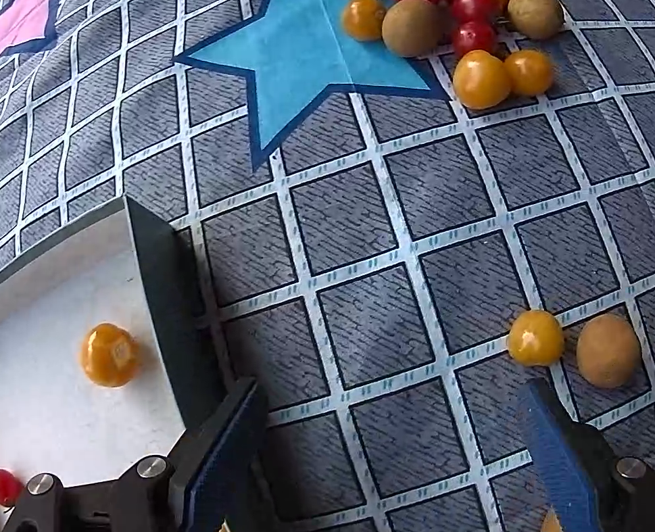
Depth of point column 577, row 387 from the viewer? No need to be exact. Write numbers in words.
Answer: One hundred thirty-one millimetres
How far is point column 364, row 278 from where the picture was taken? No need to be exact. Write numbers in words.
Answer: One hundred fifty-five millimetres
Taking depth into account, what's the distance between point column 364, row 278 and point column 507, row 521? No need to be exact. Write numbers in words.
Answer: One hundred ten millimetres
What is the distance between the camera and point column 288, row 357? No need to be exact. Write numbers in words.
Answer: One hundred fifty-three millimetres
